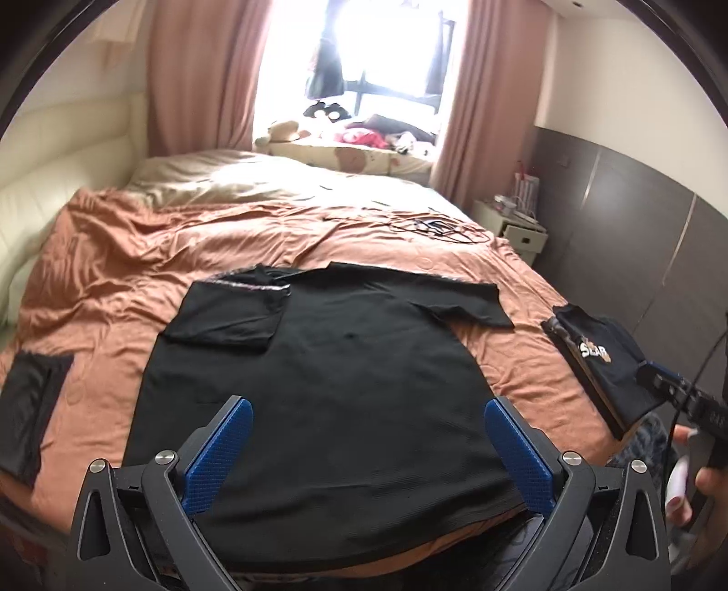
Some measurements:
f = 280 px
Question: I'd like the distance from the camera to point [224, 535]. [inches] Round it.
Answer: 8 in

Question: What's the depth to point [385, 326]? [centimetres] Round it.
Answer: 54 cm

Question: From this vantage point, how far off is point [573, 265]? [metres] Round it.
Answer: 1.36 m

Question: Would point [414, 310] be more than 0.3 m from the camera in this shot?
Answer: yes

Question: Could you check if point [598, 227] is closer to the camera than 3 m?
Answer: yes

